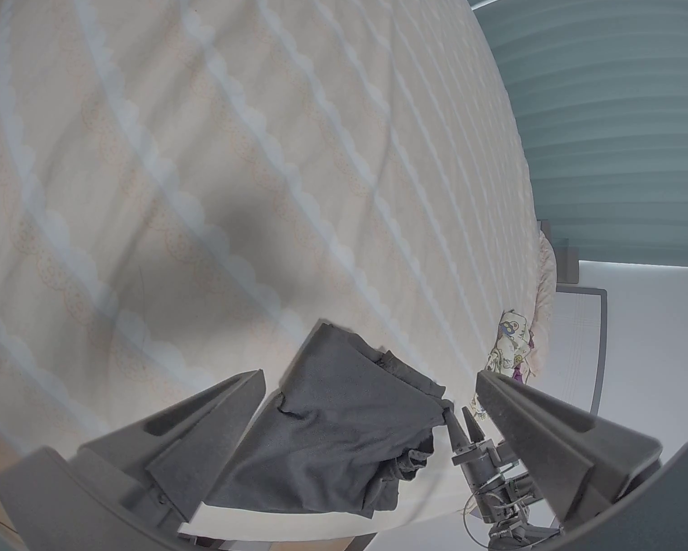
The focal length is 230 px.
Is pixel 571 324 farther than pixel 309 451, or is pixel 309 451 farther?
pixel 571 324

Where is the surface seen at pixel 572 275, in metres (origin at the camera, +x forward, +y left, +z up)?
(1.188, -1.584, -0.025)

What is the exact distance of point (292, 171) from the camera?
0.177m

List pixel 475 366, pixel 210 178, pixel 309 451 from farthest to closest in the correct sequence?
pixel 475 366 > pixel 309 451 > pixel 210 178

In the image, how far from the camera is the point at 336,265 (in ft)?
0.699

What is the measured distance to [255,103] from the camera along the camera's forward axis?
149 millimetres

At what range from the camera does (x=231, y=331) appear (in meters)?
0.160

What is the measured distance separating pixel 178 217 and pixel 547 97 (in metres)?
1.555

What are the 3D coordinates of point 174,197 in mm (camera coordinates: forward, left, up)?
(128, 109, 48)

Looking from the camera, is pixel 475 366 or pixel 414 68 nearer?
pixel 414 68

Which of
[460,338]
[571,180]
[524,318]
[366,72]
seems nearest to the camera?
[366,72]

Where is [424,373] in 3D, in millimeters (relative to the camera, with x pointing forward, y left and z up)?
(332, -121, -151)

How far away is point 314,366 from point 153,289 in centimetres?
13.2

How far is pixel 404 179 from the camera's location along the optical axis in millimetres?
264

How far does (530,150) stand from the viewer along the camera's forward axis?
100.9 centimetres

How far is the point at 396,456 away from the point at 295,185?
0.356 m

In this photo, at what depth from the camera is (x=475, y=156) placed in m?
0.411

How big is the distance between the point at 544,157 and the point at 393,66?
138.9cm

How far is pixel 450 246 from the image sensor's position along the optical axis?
1.138 ft

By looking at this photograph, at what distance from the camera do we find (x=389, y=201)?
250 millimetres

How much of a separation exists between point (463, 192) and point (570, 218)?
1521mm

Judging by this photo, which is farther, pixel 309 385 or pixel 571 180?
pixel 571 180

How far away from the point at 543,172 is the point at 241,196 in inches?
65.16
